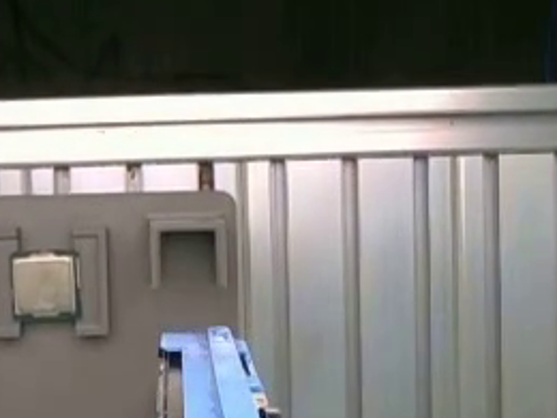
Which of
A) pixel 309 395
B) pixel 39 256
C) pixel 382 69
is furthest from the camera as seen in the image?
pixel 382 69

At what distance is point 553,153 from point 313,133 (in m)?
0.135

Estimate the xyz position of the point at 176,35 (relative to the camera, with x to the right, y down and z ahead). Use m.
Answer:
(-0.156, -0.264, 1.276)

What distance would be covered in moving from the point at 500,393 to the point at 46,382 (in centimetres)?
25.3

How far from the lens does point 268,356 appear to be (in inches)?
18.66

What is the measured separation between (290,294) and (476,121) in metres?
0.141

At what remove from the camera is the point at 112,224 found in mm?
449

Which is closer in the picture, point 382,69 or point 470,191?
point 470,191

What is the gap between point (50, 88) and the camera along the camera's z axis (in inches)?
49.33

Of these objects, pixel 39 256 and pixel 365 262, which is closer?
pixel 39 256

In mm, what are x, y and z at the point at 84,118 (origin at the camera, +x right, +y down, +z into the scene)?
(-106, -49, 455)

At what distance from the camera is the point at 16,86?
4.085 feet

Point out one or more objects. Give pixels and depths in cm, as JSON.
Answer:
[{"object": "processor chip", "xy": [43, 284], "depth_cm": 43.6}, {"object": "grey fixture plate", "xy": [43, 382], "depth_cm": 44.8}]

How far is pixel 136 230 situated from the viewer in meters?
0.451

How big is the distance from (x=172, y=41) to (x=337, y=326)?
87.9cm

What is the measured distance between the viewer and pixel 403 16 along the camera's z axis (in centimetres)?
132.7

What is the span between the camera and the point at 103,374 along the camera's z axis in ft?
1.483

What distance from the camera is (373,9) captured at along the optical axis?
132.0 cm
